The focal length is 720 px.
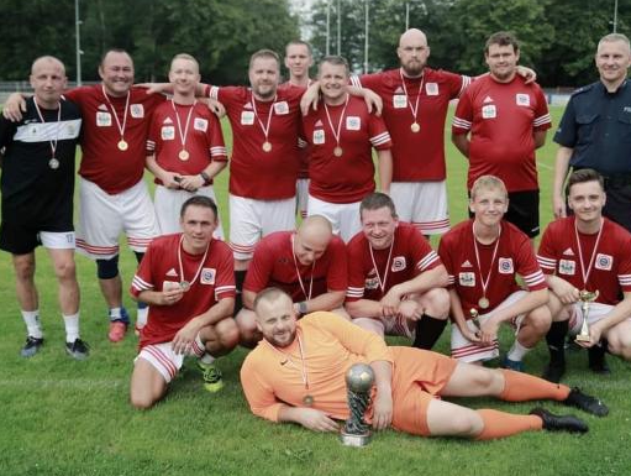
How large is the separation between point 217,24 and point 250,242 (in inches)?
2275

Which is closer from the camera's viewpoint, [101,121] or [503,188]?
[503,188]

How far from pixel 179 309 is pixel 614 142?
3.43 metres

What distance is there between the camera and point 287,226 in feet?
20.5

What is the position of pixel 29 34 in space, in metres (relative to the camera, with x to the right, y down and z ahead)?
(-23.20, -16.51, 59.00)

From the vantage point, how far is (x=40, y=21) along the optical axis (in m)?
59.5

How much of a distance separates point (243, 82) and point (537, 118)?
59387mm

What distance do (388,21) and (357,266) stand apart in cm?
7047

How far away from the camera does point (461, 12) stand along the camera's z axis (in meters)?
68.8

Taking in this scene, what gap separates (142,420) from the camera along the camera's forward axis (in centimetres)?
433

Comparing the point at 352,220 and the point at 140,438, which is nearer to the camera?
the point at 140,438

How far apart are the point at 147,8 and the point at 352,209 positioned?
6082 centimetres

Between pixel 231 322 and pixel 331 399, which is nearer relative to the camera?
pixel 331 399

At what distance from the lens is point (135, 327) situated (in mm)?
6268

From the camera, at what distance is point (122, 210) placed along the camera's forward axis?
598cm

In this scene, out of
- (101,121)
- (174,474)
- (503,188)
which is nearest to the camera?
(174,474)

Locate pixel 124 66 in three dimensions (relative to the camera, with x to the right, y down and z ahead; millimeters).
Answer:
(-1536, -1378, 5836)

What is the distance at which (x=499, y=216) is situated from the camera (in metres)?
4.70

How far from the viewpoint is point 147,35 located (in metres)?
60.9

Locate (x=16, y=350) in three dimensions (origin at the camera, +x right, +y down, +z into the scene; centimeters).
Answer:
(-230, 86, 562)

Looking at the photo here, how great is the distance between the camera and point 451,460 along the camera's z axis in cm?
375

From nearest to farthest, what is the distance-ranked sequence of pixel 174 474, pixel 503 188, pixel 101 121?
pixel 174 474
pixel 503 188
pixel 101 121

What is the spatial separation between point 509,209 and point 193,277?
8.72ft
